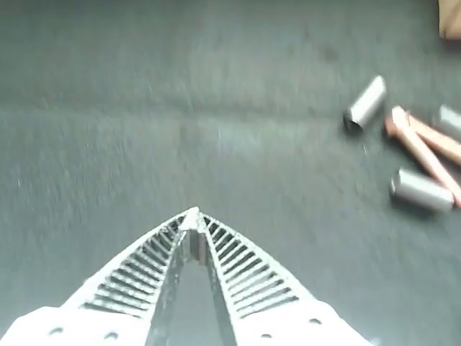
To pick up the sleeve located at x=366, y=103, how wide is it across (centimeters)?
Around 1.8 cm across.
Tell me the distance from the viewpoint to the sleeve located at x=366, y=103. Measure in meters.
It's about 0.240 m away.
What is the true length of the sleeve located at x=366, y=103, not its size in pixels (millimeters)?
About 45 mm, I think.
